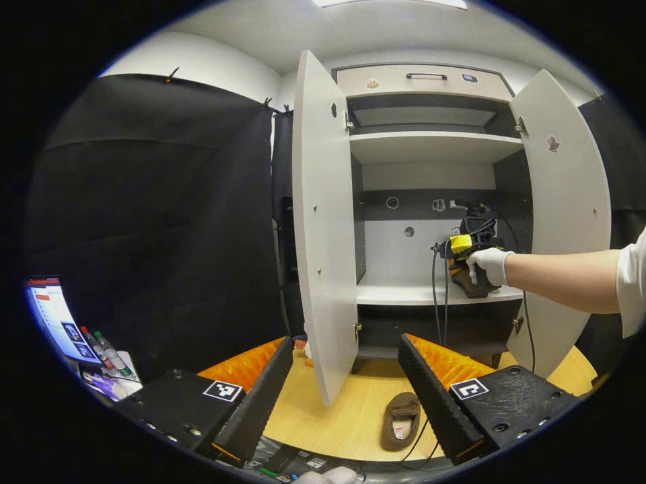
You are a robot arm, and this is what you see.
Q1. How far away from the viewer does point x=332, y=315 sit? No need to be exact.
A1. 34 centimeters

Q2. What's the range from the camera to point x=391, y=226? No need to be exact.
A2. 72 centimeters

Q3. Which has more distance from the camera: point x=412, y=220 or point x=228, y=392?
A3. point x=412, y=220

Q4. Range to point x=465, y=199? No need to be exact.
A4. 62 centimeters

